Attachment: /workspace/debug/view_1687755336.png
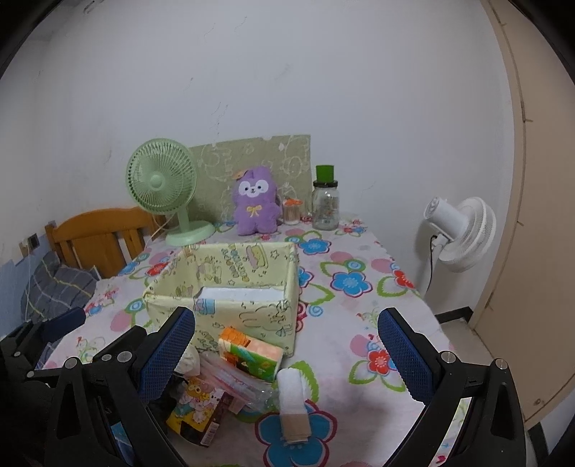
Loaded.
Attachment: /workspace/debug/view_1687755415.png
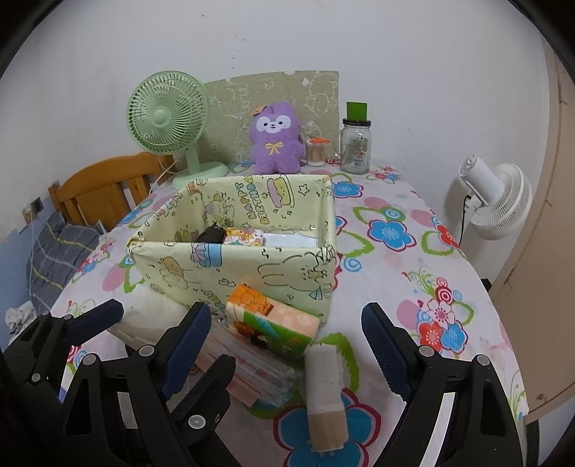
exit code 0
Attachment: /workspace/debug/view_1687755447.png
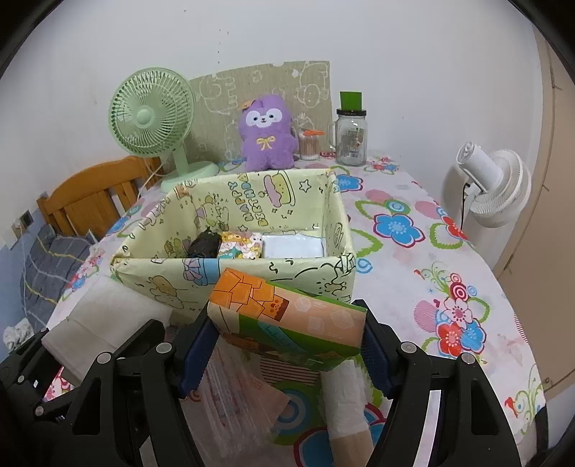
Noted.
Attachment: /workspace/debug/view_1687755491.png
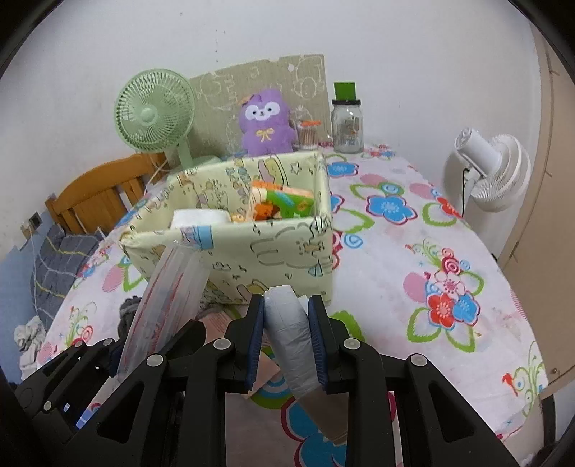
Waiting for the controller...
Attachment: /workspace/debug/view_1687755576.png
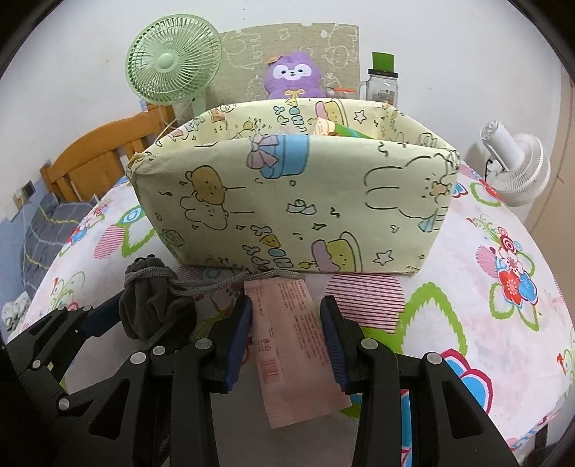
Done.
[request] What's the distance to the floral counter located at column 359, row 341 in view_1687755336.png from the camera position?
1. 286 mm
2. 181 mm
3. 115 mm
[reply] 1
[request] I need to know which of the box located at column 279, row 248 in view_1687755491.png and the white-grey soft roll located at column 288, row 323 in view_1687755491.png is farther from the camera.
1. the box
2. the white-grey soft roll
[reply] 1
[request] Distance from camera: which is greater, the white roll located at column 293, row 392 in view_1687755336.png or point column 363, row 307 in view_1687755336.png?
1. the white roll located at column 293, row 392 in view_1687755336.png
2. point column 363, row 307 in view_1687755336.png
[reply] 2
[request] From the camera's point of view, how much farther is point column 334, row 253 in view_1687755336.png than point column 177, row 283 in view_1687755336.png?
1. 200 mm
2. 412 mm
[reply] 1
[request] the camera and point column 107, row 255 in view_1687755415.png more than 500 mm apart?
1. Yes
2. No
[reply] 2
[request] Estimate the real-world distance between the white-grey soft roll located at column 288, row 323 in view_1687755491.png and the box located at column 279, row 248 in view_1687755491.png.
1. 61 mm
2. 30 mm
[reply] 1
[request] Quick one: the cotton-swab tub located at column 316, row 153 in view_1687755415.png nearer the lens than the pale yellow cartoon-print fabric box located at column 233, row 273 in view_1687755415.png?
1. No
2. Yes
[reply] 1
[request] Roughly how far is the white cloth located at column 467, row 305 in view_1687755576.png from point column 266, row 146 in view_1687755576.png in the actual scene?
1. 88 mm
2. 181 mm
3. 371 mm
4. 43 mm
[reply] 2
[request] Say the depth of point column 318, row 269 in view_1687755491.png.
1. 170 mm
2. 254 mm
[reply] 1
